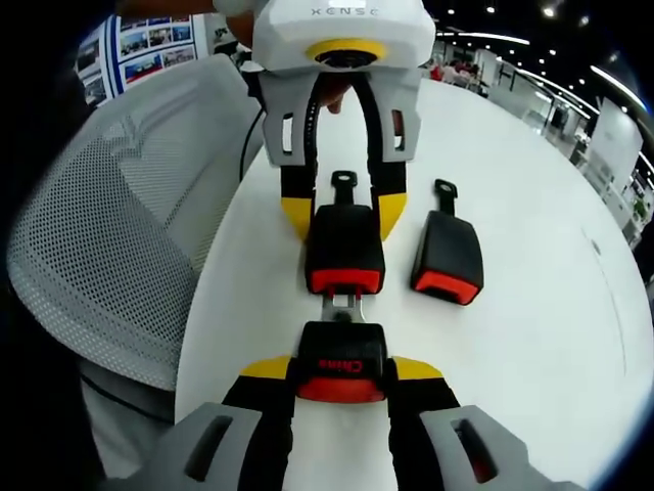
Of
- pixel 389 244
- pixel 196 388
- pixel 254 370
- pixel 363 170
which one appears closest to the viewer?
pixel 254 370

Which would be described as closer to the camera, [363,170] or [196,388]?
[196,388]

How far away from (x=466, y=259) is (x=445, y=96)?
914 millimetres

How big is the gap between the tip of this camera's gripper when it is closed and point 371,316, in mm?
36

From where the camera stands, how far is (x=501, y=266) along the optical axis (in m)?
0.167

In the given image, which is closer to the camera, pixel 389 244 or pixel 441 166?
pixel 389 244

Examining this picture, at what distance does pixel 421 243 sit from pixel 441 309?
0.054 meters

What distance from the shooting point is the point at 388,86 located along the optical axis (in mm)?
96

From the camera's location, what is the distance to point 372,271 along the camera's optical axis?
13.6cm

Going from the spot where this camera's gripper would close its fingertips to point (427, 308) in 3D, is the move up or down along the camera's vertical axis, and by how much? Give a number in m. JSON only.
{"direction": "up", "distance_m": 0.021}

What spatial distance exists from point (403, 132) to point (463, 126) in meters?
0.465

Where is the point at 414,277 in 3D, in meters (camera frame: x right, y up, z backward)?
(0.060, -0.018, -0.151)

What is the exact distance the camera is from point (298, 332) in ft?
0.462

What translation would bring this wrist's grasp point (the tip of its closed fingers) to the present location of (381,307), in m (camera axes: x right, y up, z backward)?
(0.031, 0.023, -0.025)

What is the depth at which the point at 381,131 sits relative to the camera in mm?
118

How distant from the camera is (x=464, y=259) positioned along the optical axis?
0.448 feet

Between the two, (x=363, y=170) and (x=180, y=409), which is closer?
(x=180, y=409)

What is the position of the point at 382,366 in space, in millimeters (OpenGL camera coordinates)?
(26, -59, -100)

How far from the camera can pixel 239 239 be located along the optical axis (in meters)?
0.191

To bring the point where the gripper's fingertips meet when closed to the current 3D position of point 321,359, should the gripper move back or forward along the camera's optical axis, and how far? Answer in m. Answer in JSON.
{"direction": "back", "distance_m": 0.021}

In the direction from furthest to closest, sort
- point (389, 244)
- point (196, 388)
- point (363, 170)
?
point (363, 170) > point (389, 244) > point (196, 388)

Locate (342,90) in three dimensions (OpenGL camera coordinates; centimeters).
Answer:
(0.7, 11.6, -12.3)

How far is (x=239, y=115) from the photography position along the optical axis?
0.292 meters

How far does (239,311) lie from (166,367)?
0.086 meters

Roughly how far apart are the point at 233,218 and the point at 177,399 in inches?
7.14

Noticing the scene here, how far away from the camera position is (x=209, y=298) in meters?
0.155

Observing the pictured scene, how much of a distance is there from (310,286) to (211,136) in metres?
0.278
